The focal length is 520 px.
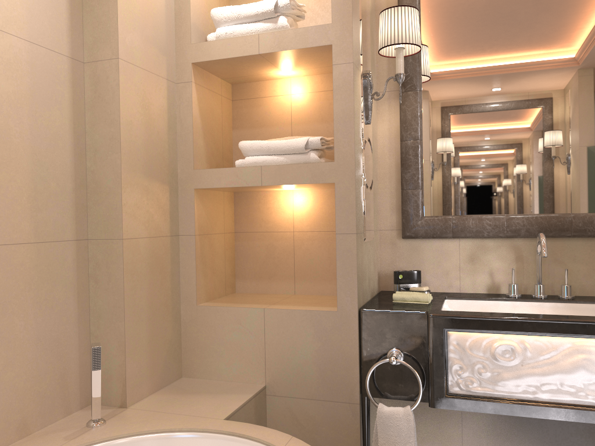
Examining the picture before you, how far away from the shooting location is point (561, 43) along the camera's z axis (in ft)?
6.98

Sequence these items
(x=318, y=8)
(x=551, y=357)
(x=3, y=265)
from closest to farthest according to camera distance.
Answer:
(x=3, y=265) → (x=551, y=357) → (x=318, y=8)

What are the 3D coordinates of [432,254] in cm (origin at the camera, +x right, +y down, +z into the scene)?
(61, 14, 232)

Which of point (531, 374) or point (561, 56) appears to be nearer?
point (531, 374)

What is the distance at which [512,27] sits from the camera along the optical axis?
7.17 feet

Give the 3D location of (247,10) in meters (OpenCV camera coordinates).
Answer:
(-0.20, -0.86, 2.07)

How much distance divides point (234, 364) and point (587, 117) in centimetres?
176

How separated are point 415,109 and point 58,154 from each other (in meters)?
1.47

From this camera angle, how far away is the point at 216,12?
2153 mm

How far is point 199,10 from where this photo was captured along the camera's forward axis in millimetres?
2209

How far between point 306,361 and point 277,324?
182 millimetres

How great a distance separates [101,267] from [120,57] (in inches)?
29.6

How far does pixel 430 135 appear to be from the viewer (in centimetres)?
230

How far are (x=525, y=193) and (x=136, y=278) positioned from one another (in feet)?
5.30

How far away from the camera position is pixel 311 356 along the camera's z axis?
6.54ft

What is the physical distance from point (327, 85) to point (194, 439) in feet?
5.12

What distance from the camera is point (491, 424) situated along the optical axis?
2.18 m

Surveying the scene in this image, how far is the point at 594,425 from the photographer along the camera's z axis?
2.05 meters

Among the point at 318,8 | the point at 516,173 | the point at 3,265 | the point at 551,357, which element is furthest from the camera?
the point at 318,8

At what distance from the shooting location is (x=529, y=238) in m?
2.19

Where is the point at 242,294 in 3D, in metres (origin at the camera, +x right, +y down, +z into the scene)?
(-0.26, 0.34, 2.44)

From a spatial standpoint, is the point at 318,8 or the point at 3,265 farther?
the point at 318,8

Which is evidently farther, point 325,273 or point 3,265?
point 325,273
